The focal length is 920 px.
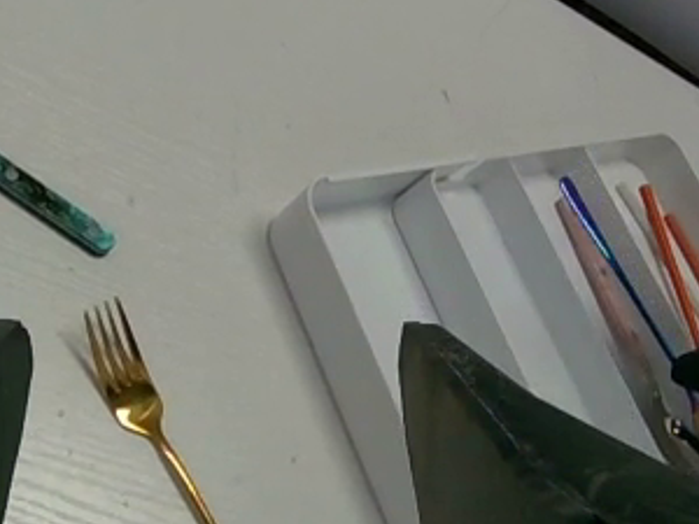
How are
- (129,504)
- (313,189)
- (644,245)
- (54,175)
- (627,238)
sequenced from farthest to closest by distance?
(644,245)
(627,238)
(313,189)
(54,175)
(129,504)

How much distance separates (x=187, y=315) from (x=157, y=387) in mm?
42

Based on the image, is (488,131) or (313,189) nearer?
(313,189)

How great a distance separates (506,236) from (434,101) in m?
0.105

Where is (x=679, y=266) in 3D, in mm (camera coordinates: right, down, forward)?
(229, 3, 670)

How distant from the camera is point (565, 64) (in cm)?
72.7

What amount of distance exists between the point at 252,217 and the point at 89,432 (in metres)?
0.153

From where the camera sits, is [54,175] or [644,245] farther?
[644,245]

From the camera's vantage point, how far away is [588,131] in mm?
704

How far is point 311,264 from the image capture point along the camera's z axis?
1.525 ft

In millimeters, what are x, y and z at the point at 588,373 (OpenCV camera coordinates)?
(140, 66, 563)

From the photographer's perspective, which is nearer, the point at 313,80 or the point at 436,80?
the point at 313,80

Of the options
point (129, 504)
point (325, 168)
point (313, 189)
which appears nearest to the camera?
point (129, 504)

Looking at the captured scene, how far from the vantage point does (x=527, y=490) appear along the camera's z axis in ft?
0.279

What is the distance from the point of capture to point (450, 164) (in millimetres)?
536

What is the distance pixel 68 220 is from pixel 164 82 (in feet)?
0.375

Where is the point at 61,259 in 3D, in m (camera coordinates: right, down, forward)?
(-0.134, -0.001, 0.414)

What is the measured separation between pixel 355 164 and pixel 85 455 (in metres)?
0.248

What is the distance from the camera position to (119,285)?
42.6 centimetres

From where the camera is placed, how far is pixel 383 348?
49.5 centimetres

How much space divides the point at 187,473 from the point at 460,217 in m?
0.252

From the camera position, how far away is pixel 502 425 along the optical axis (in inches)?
3.96

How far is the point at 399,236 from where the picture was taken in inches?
21.23
